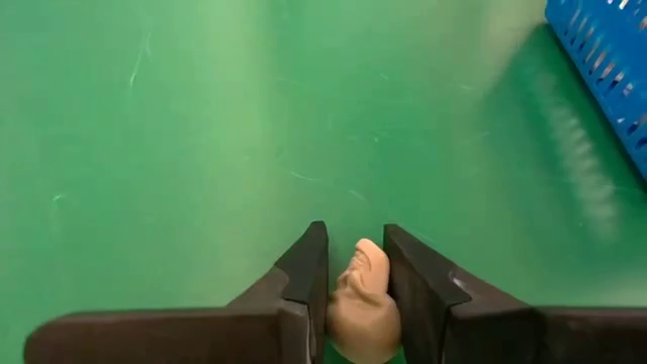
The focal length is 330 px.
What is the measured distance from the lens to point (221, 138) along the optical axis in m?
0.14

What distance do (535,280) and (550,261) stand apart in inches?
0.40

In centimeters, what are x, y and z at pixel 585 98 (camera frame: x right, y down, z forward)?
(12.0, -4.0, 15.0)

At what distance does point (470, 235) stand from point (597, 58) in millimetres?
97

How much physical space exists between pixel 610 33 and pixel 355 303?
148 millimetres

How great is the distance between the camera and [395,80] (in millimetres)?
151

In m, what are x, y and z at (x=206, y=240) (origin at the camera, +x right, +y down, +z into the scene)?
(-0.043, 0.020, 0.118)

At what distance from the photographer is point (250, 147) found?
134mm

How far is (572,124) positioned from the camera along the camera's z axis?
14.4cm

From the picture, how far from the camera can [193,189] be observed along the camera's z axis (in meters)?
0.13

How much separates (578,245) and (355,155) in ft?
0.30

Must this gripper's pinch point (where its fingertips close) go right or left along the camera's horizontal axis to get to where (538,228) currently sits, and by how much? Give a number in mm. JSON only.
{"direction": "right", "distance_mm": 70}

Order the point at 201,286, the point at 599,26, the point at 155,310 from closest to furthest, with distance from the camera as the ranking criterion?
the point at 155,310
the point at 201,286
the point at 599,26

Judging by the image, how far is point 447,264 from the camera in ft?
0.25

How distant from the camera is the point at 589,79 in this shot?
0.476 ft

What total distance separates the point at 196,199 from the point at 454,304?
0.323ft

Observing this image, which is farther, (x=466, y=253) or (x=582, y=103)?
(x=582, y=103)

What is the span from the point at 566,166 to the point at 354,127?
9.0 centimetres

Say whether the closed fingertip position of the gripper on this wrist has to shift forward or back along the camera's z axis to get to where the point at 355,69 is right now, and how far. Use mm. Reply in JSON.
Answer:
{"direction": "forward", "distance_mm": 43}

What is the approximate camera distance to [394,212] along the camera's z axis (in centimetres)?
12.4

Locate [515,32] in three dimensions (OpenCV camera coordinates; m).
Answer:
(0.097, -0.078, 0.167)

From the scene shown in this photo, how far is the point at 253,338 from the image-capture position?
3.6 centimetres

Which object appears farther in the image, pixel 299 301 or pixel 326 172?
pixel 326 172

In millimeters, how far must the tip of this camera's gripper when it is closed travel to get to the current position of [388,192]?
28

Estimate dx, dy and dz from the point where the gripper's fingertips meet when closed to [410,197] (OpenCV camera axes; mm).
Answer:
(22, -14, 17)

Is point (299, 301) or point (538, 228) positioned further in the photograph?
point (538, 228)

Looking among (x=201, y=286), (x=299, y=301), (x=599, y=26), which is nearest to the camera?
(x=299, y=301)
